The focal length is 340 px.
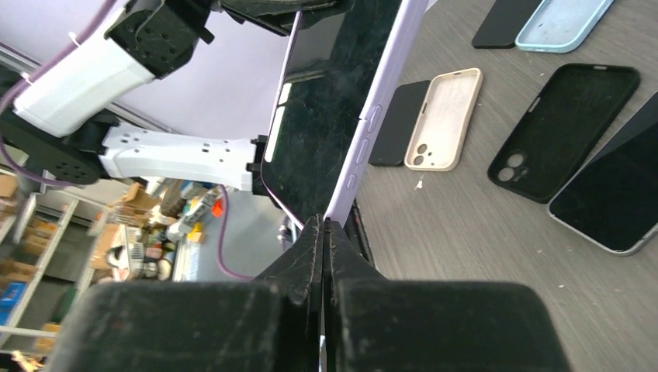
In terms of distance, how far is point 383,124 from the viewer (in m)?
0.538

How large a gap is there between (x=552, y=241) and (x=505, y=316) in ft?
1.086

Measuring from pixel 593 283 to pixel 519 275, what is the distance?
0.056 m

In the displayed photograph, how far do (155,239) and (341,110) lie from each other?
9.692ft

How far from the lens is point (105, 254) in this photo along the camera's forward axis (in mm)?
2706

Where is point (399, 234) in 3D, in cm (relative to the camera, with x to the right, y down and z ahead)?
(8.8, 6.1, 43.1)

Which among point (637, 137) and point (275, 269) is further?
point (637, 137)

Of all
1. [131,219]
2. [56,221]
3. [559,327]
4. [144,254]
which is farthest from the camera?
[56,221]

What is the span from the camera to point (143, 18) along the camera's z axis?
0.278m

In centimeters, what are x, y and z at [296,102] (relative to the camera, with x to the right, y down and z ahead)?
(-1.8, -4.5, 17.7)

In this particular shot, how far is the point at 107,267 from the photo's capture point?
8.493 ft

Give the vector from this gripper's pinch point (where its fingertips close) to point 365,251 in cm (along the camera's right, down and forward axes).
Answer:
(5.1, 7.2, 31.4)

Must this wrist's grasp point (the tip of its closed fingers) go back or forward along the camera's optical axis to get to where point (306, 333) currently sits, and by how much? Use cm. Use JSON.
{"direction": "back", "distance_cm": 9.9}

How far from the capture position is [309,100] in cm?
16.6

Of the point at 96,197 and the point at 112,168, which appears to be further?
the point at 96,197

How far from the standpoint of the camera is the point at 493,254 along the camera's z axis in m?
0.336

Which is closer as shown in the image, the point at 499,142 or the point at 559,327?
the point at 559,327

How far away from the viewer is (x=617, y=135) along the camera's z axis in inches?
11.74

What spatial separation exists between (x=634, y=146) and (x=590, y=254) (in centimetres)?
10.1

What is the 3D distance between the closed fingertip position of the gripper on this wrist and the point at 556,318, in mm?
248

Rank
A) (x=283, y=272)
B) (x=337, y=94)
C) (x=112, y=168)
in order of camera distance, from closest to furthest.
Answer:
(x=283, y=272), (x=337, y=94), (x=112, y=168)

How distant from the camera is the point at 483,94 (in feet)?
1.409

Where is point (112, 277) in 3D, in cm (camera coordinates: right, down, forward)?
(-164.4, 68.5, 250.6)

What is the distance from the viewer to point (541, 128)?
0.352 meters

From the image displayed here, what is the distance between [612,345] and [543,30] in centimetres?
34.7

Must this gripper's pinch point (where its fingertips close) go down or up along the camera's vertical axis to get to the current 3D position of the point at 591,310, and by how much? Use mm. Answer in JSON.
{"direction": "down", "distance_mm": 81}

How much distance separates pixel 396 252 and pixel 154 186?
1.318m
